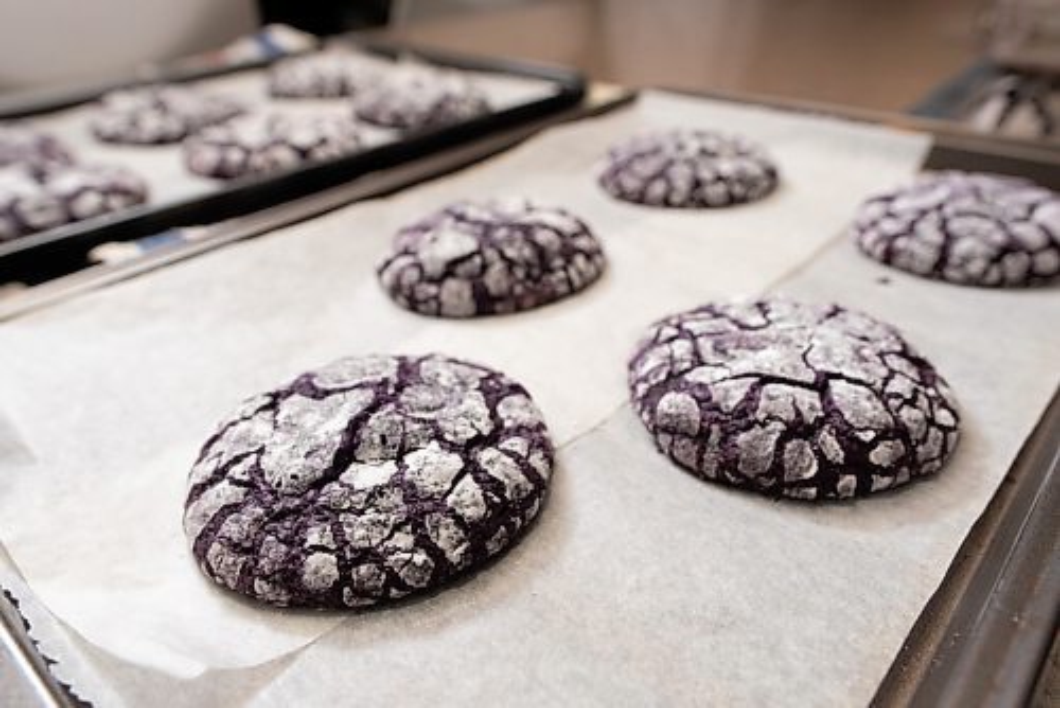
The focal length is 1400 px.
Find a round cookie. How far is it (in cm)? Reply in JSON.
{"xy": [367, 482], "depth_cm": 29.1}
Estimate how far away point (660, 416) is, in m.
0.315
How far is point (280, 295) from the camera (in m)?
0.376
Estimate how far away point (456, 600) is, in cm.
28.5
